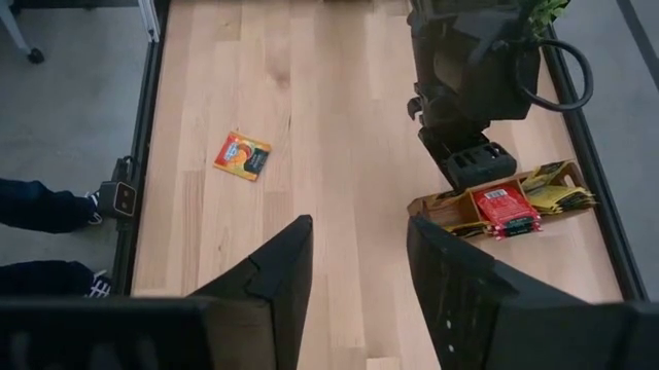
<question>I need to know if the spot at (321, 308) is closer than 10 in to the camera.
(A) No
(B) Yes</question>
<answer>(A) No</answer>
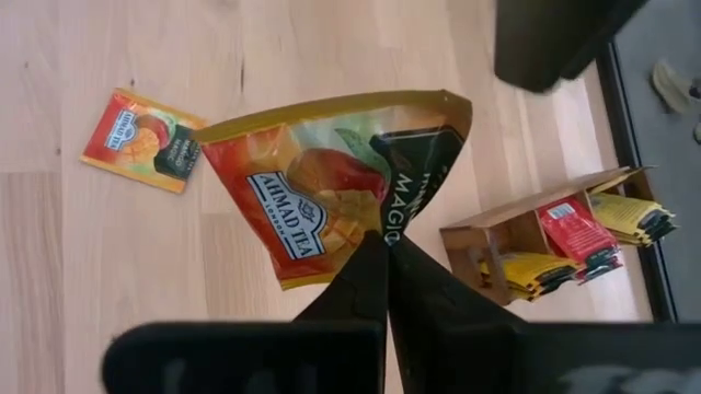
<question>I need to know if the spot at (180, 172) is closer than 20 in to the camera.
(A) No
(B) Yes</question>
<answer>(B) Yes</answer>
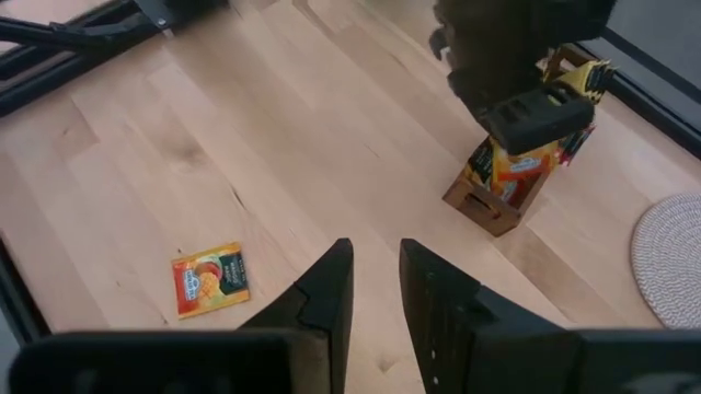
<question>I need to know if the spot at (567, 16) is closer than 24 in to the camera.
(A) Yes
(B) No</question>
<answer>(A) Yes</answer>
